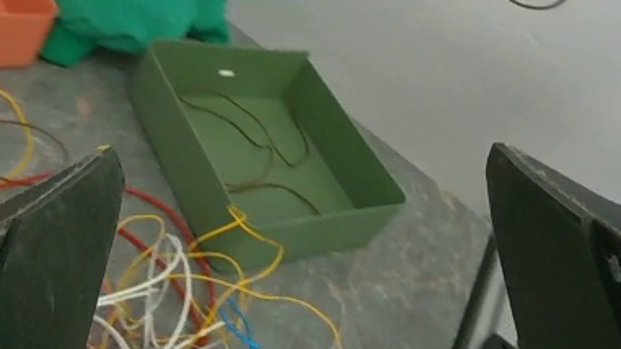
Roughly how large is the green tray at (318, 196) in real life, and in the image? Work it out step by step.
True size: about 22.1 cm
Edges: (179, 41), (326, 252)
Apparent size = sqrt((326 - 179)^2 + (252 - 41)^2) = 257 px
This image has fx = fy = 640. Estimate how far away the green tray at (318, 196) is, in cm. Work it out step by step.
Distance from the camera = focal length * true size / apparent size = 640 * 22.1 / 257 = 55.0 cm
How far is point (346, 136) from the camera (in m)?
0.619
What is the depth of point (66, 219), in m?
0.115
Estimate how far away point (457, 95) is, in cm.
72.6
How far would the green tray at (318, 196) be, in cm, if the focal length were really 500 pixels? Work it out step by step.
Distance from the camera = focal length * true size / apparent size = 500 * 22.1 / 257 = 43.0 cm
